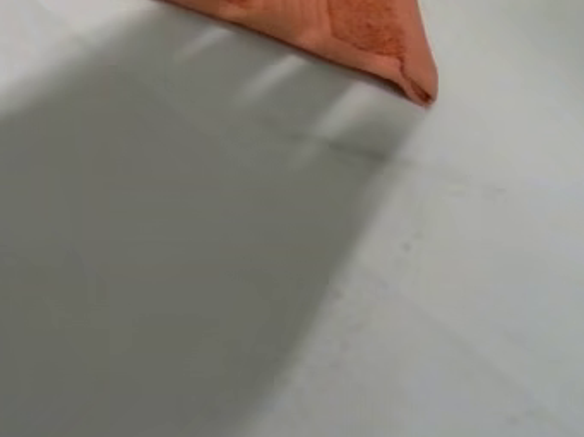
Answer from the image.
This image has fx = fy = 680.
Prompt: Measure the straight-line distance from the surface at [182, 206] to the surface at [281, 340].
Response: 3.8 centimetres

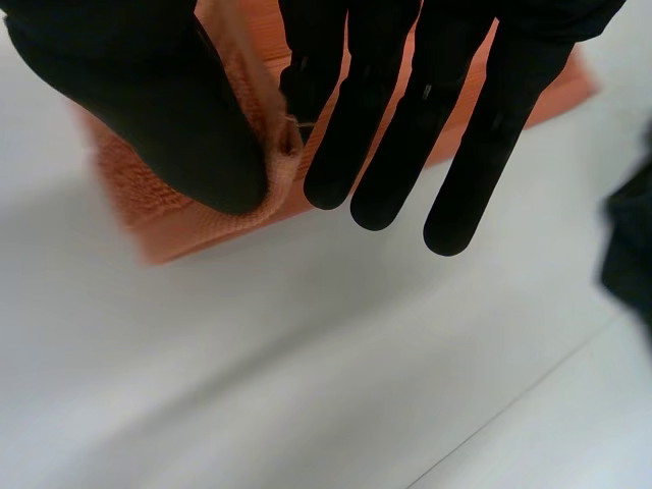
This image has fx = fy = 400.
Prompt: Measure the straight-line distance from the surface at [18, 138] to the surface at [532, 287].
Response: 31.2 centimetres

